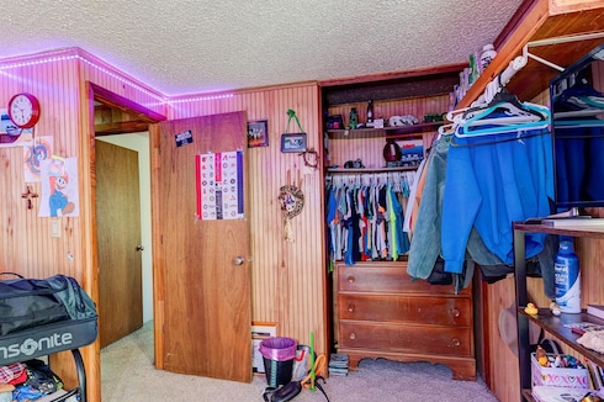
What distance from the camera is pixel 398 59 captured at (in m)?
2.68

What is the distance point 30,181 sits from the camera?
217cm

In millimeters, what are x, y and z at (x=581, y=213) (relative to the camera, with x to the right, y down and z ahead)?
(1102, 57, 1510)

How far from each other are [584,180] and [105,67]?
107 inches

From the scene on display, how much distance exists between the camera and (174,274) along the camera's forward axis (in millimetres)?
2915

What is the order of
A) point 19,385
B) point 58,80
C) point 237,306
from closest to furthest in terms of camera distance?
point 19,385, point 58,80, point 237,306

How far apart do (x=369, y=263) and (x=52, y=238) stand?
2.31 m

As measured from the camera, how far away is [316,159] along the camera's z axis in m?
2.96

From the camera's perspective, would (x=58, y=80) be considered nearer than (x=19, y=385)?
No

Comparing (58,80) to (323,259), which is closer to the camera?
(58,80)

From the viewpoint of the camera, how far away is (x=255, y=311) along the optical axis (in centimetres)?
300

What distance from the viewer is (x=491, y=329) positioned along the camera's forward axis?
8.68 feet

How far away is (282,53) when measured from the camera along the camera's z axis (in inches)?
95.2

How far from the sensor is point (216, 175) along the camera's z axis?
9.49 ft

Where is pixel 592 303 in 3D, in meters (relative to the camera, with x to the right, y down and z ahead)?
(1.13, 0.41, 1.47)

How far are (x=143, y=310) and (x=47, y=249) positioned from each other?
2.23 m

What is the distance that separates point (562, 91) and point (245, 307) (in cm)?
234

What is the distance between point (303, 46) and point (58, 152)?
1.72m

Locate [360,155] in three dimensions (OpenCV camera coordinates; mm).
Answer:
(532, -413, 3388)

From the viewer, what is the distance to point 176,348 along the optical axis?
2860mm

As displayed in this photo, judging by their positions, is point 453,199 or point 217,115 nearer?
point 453,199

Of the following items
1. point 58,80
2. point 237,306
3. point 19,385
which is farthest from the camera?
point 237,306

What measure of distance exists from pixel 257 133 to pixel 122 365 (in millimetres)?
2370
